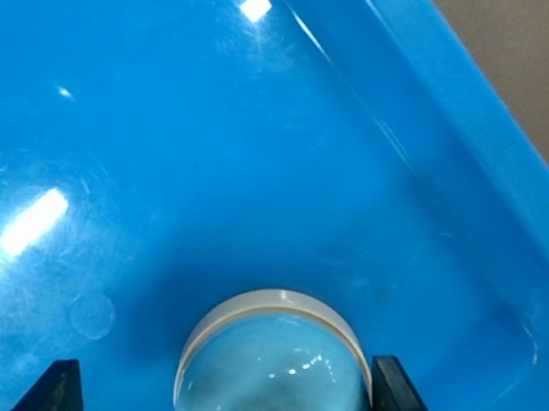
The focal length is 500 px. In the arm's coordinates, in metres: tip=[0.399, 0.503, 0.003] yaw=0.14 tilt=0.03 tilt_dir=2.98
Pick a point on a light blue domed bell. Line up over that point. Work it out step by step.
Light blue domed bell: pixel (275, 396)
Where the gripper would land: (225, 366)
Error right in the picture ≈ 0.016 m
Error up in the picture ≈ 0.005 m (measured parallel to the ground, though from here the point appears below the landing spot)
Picture right, in the arm's axes = (cos(yaw), sin(yaw)) = (cos(0.14), sin(0.14)) = (0.990, 0.140)
Picture up, in the arm's axes = (-sin(yaw), cos(yaw)) = (-0.140, 0.990)
Move = error right × picture right + error up × picture up = 0.016 × (0.990, 0.140) + 0.005 × (-0.140, 0.990) = (0.015, 0.007) m
Goal = tip + move = (0.399, 0.503) + (0.015, 0.007) = (0.414, 0.510) m
Distance to move = √(0.015² + 0.007²) = 0.017 m
Lined up before the move (within 0.02 m)? 0.017 < 0.02, so yes
